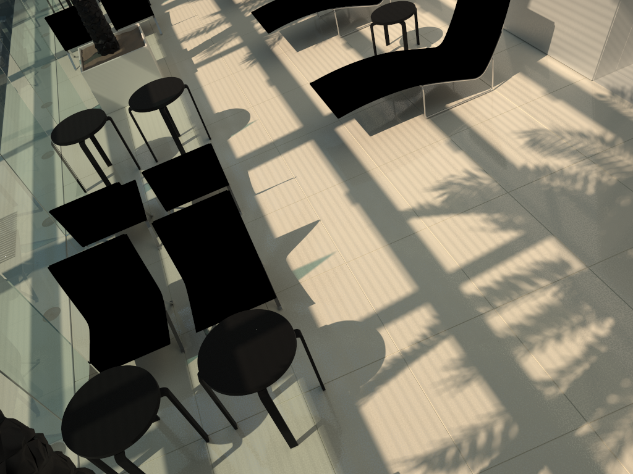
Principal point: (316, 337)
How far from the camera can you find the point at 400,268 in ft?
15.5

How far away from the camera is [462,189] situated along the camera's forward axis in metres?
5.16

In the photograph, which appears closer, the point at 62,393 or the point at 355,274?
the point at 62,393

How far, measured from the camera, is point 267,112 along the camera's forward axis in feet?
22.7

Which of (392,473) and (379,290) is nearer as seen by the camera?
(392,473)

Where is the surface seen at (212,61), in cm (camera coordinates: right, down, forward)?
(-160, -423, 826)

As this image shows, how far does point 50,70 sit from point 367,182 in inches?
203

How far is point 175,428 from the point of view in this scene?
14.0ft

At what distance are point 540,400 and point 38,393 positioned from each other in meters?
3.62

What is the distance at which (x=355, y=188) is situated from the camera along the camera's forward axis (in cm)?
556

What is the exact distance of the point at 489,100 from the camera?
233 inches

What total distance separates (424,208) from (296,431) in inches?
99.6

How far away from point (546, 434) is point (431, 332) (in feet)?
3.76

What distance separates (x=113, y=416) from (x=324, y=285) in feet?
7.10

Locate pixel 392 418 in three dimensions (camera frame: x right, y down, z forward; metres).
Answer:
(0.54, 0.58, 3.87)

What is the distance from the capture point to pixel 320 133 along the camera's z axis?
633 cm

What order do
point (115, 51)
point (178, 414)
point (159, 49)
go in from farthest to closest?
point (159, 49) → point (115, 51) → point (178, 414)

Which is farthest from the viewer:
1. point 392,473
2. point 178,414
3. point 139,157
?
point 139,157

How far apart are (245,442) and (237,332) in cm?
90

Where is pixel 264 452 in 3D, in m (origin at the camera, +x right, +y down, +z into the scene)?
(-0.38, 0.85, 3.94)

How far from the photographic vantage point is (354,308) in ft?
15.0

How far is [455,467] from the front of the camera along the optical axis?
139 inches

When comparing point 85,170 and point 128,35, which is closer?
point 85,170
